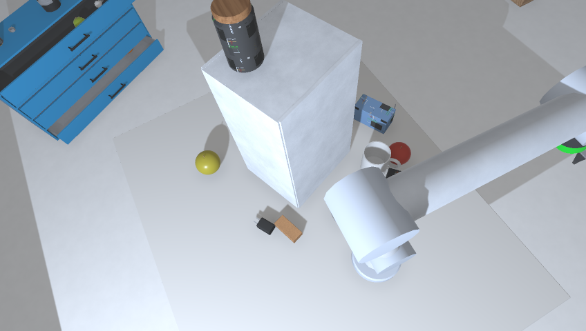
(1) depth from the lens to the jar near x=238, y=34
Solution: approx. 62 cm
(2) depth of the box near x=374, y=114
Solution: approx. 113 cm
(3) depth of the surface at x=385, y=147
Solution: approx. 106 cm
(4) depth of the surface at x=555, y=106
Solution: approx. 62 cm
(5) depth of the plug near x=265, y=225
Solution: approx. 104 cm
